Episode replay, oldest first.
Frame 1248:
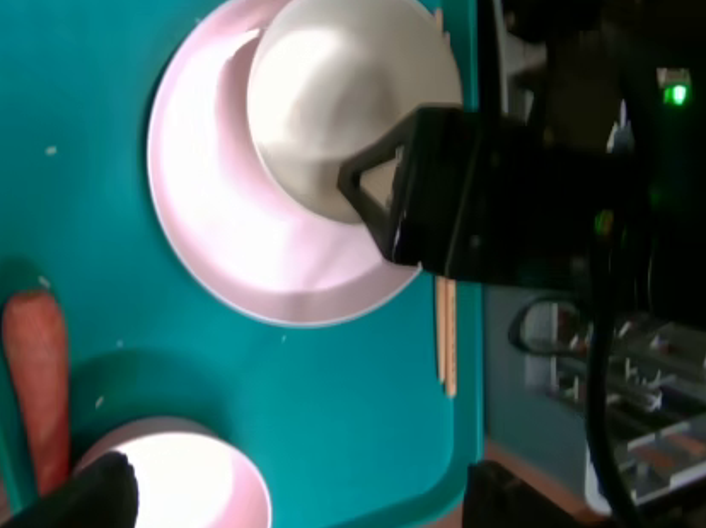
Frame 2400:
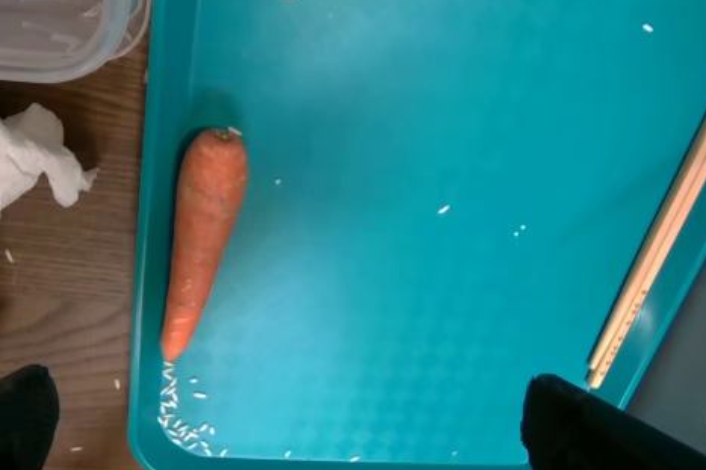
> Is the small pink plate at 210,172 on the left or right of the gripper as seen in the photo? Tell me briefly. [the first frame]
Left for the small pink plate at 210,172.
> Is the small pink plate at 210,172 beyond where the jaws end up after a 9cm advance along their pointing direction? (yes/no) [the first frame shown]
yes
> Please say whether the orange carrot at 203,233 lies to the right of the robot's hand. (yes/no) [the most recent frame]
no
